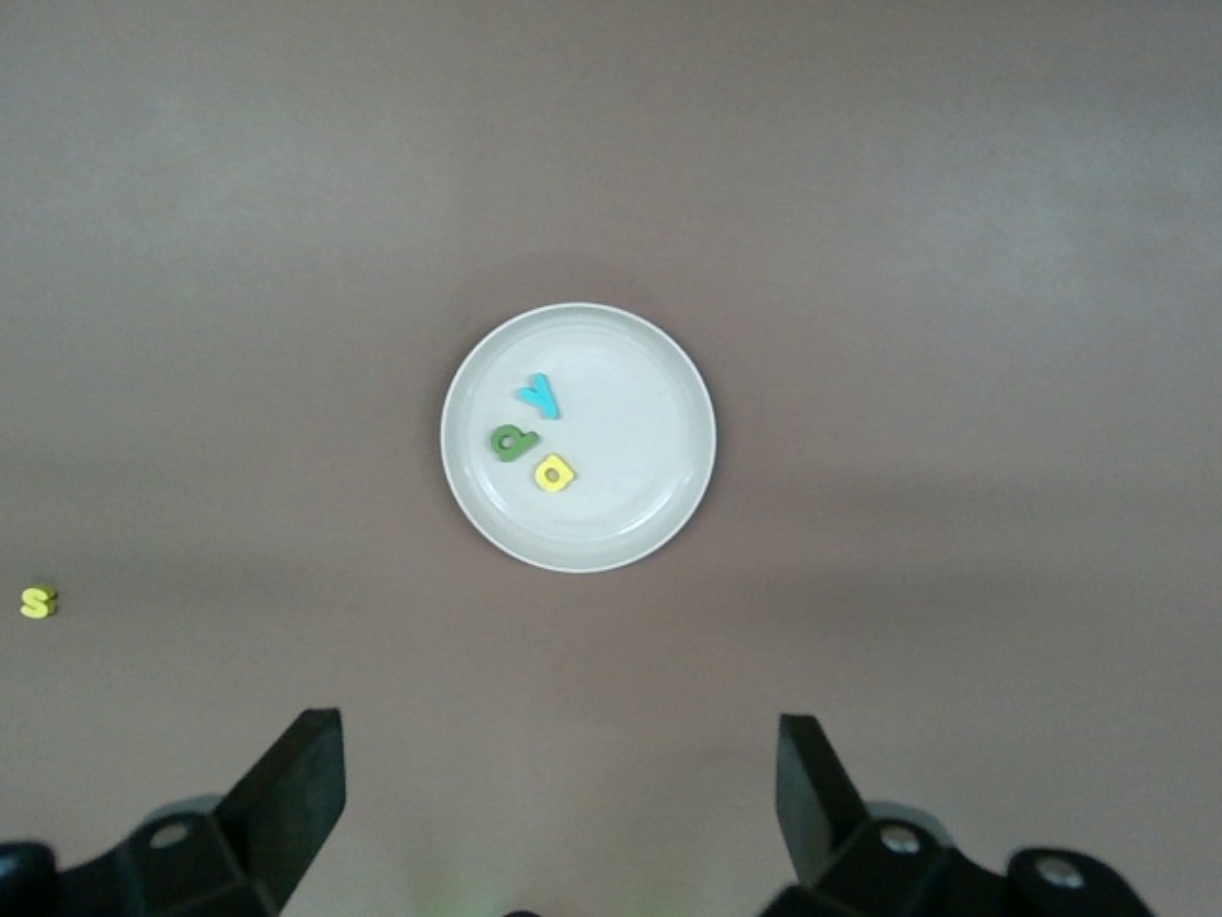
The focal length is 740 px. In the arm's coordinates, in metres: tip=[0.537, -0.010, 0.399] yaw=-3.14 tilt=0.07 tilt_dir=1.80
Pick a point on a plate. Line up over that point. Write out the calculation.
Plate: at (579, 428)
Going straight down, the gripper lands at: (587, 443)
Offset right in the picture ≈ -0.006 m
Offset up in the picture ≈ 0.011 m
Picture right, in the arm's axes = (cos(yaw), sin(yaw)) = (cos(-3.14), sin(-3.14)) = (-1.000, -0.002)
Picture up, in the arm's axes = (-sin(yaw), cos(yaw)) = (0.002, -1.000)
Move = offset right × picture right + offset up × picture up = -0.006 × (-1.000, -0.002) + 0.011 × (0.002, -1.000) = (0.006, -0.011) m
Target = tip + move = (0.537, -0.010) + (0.006, -0.011) = (0.543, -0.021) m
Length of the move = √(0.006² + (-0.011)²) = 0.013 m
Lined up to begin with (within 0.02 m)? 0.013 < 0.02, so yes
